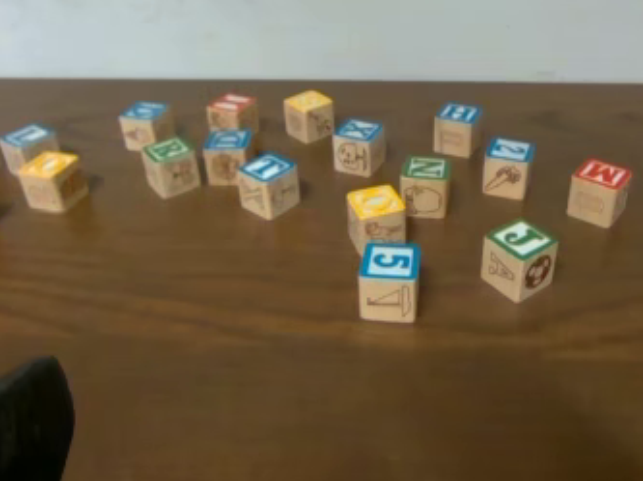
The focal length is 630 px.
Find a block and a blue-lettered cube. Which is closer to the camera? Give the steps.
Block: at (389, 273), depth ≈ 32.6 cm
Blue-lettered cube: at (358, 143), depth ≈ 45.4 cm
Compare the depths: 32.6 < 45.4
Closer to the camera: block
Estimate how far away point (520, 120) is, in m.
0.542
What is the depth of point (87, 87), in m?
0.623
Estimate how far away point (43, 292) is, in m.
0.365
